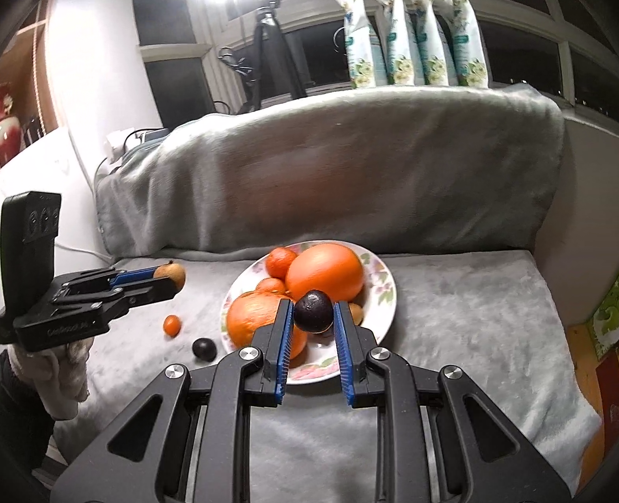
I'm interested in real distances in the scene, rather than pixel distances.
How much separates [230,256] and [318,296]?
272 millimetres

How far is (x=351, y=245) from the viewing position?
0.275 metres

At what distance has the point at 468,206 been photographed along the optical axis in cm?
22.2

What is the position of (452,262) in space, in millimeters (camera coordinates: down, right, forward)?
(14, 167, 250)

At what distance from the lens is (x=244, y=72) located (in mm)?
270

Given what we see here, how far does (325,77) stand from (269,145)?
0.878 metres

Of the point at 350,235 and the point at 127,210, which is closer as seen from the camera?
the point at 350,235

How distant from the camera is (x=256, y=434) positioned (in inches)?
6.10

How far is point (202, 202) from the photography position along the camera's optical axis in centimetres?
32.0

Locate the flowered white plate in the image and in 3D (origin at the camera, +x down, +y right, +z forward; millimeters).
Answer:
(382, 300), at (46, 67, 213)

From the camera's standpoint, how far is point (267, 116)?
0.230 metres

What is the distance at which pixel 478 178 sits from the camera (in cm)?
20.0

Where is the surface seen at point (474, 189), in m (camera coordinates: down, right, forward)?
(-0.065, 0.176, 0.209)

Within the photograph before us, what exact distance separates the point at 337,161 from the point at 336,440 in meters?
0.254

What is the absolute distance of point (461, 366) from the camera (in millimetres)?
159

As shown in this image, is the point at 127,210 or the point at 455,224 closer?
the point at 455,224

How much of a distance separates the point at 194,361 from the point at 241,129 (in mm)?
264

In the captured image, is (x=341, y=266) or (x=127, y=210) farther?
(x=127, y=210)
